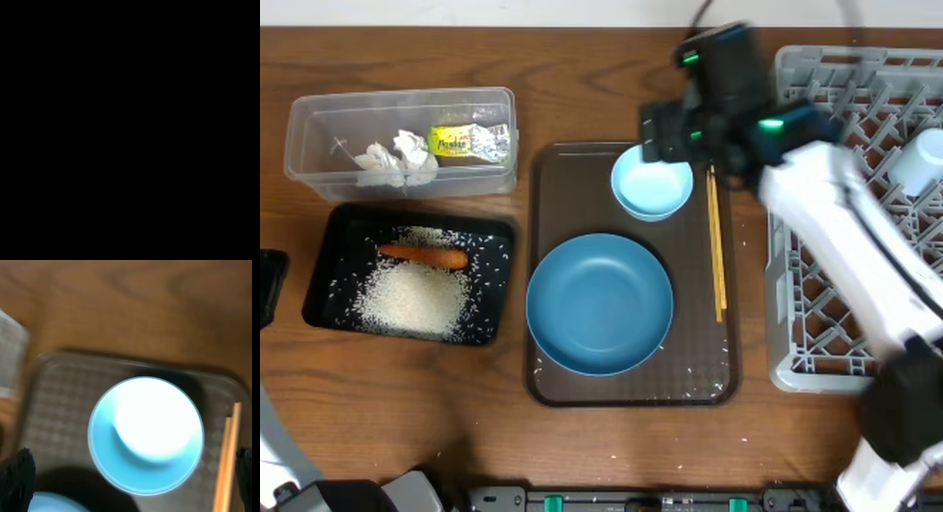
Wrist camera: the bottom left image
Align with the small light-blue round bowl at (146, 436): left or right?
right
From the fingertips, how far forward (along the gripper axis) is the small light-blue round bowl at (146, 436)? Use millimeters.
156
